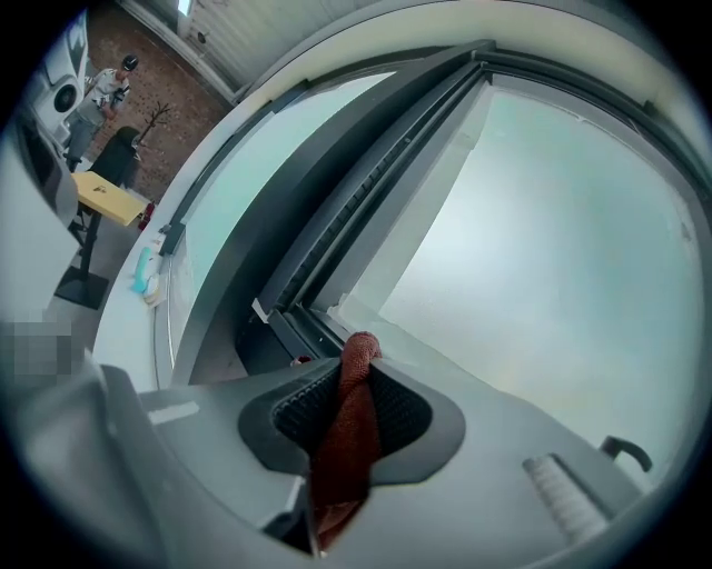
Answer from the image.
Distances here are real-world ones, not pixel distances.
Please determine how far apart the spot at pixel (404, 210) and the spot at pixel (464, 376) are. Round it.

The distance is about 22 centimeters.

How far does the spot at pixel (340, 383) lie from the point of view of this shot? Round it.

Looks like 9 centimeters.

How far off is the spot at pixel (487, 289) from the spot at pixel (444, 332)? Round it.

Somewhere around 7 centimeters.

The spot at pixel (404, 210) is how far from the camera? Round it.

22 centimeters, roughly.

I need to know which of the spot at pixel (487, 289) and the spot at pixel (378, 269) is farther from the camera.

The spot at pixel (378, 269), by depth.

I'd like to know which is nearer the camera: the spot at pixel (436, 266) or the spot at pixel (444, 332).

The spot at pixel (444, 332) is closer to the camera.

